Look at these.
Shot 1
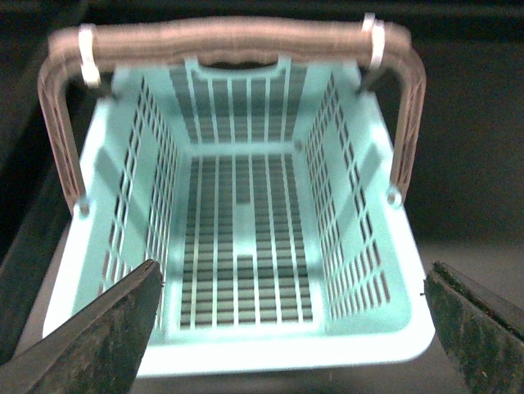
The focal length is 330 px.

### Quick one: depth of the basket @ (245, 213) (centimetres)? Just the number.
48.4

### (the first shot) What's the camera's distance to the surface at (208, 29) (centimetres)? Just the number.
21.6

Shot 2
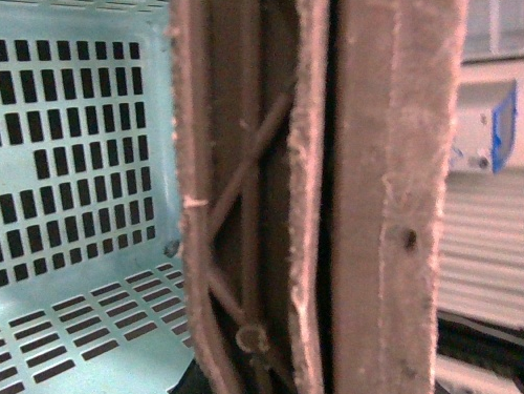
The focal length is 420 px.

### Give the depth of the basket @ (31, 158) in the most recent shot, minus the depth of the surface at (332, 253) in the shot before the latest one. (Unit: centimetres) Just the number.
-26.2

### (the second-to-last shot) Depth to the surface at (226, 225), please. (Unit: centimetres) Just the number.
47.4

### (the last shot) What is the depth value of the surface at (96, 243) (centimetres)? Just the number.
16.7

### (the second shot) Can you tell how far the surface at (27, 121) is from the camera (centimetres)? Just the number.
14.3

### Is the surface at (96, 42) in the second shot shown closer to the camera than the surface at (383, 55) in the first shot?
yes

